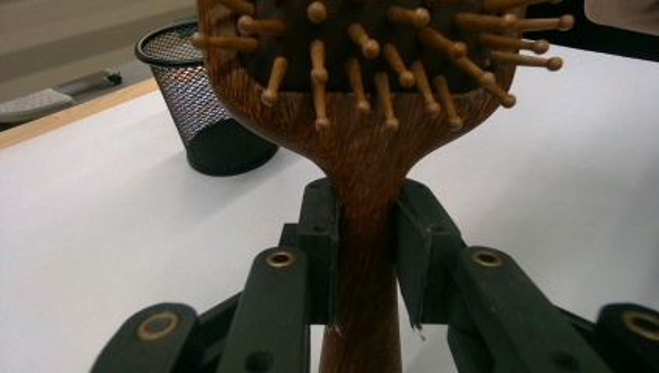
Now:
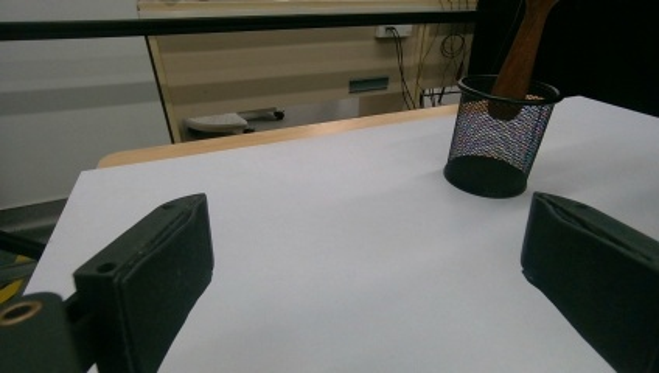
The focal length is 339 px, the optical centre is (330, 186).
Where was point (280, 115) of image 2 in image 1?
[117, 79]
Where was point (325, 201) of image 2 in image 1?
[11, 245]
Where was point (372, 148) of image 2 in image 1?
[113, 136]
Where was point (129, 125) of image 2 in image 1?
out of view
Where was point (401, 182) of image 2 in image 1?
[132, 181]
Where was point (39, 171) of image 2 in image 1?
out of view
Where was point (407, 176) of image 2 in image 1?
[144, 169]
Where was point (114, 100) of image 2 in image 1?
out of view
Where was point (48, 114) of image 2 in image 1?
out of view
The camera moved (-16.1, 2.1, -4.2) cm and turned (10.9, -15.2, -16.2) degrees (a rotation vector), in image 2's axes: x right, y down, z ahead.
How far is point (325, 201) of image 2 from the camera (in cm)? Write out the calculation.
Same point in image 1: (11, 245)
Lens distortion: small
Without the rotation = (11, 245) rotated by (-10.9, 15.2, 16.2) degrees = (132, 229)
Disparity in x = 132 - 325 = -193 px
Pixels from centre = 132 - 330 = -198 px
Depth = (focal length * move right - pixels from centre * move ahead) / disparity = (339 * (-16.1) - (-198) * (-4.2)) / (-193) = (-5457.9 - 831.6) / (-193) = -6289.5 / (-193) = 32.6 cm
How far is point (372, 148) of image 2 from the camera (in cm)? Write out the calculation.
Same point in image 1: (113, 136)
Lens distortion: small
Without the rotation = (113, 136) rotated by (-10.9, 15.2, 16.2) degrees = (236, 163)
Disparity in x = 236 - 372 = -136 px
Pixels from centre = 236 - 330 = -94 px
Depth = (focal length * move right - pixels from centre * move ahead) / disparity = (339 * (-16.1) - (-94) * (-4.2)) / (-136) = (-5457.9 - 394.8) / (-136) = -5852.7 / (-136) = 43.0 cm
